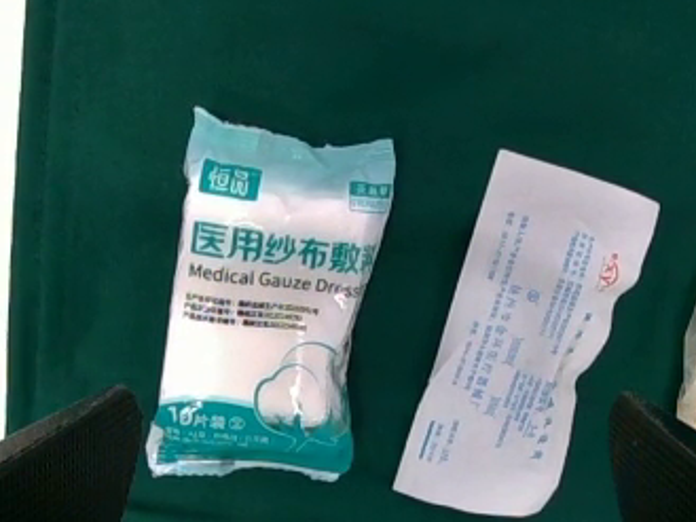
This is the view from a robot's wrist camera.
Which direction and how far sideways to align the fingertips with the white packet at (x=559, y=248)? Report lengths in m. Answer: right by 0.05
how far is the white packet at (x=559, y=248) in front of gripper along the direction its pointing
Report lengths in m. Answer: 0.09
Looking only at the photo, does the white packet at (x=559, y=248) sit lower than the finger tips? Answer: no
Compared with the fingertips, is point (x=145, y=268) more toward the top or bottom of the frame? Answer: top
